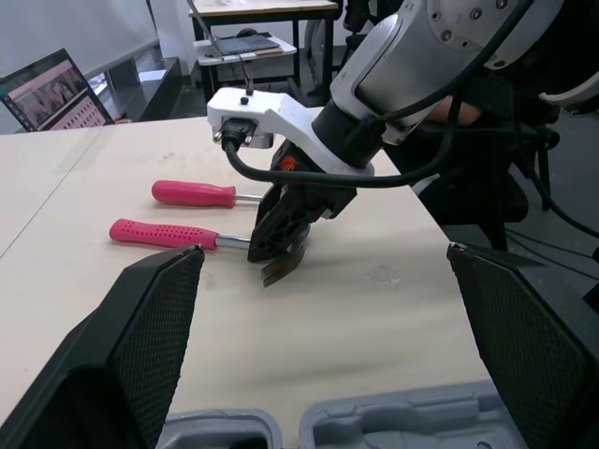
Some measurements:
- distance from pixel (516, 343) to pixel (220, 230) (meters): 0.291
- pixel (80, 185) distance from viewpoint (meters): 0.433
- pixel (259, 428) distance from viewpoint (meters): 0.185
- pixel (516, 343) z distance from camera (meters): 0.072
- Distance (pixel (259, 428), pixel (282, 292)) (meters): 0.104
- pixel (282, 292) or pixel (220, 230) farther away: pixel (220, 230)
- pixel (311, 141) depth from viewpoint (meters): 0.227
